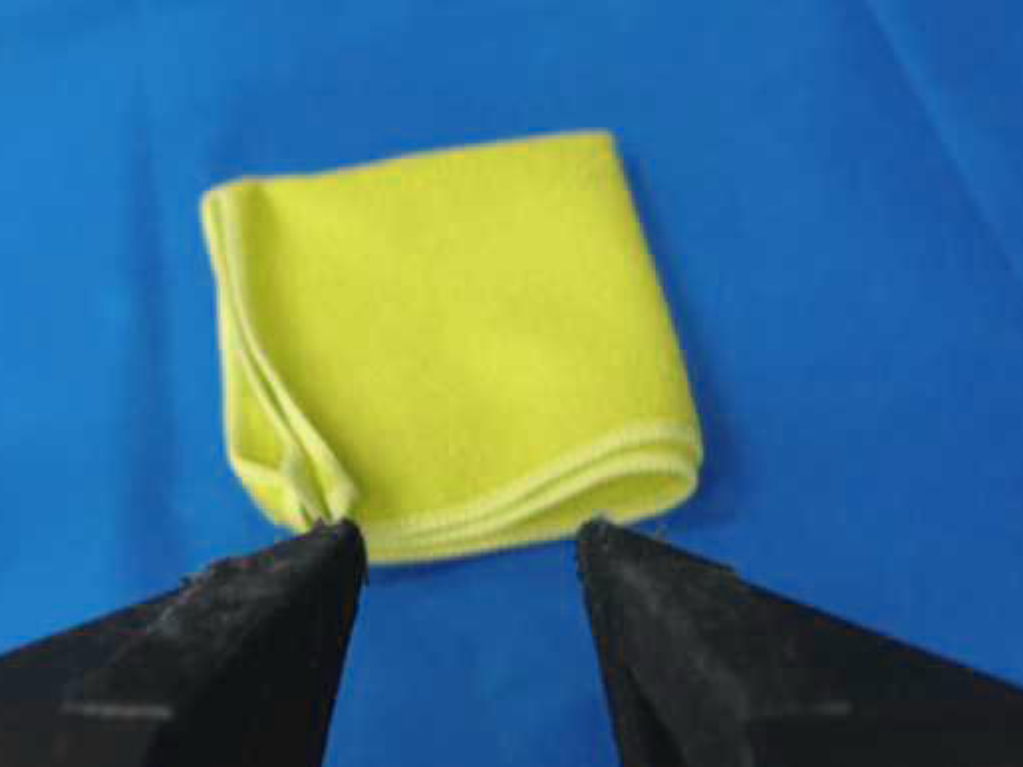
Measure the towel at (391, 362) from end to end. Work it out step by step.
Physical span ≈ 13.8 cm
Endpoints: (223, 388), (669, 321)
Span in pixels = √((669 - 223)² + (388 - 321)²) = 451 px
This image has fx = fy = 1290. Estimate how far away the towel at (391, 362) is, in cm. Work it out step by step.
Distance = focal length × physical span / span in pixels = 1290 × 13.8 / 451 = 39.5 cm
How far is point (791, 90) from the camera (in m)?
0.458
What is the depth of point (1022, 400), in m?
0.376
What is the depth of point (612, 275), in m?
0.404
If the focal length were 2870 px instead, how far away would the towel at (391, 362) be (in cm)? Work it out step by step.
Distance = focal length × physical span / span in pixels = 2870 × 13.8 / 451 = 87.8 cm
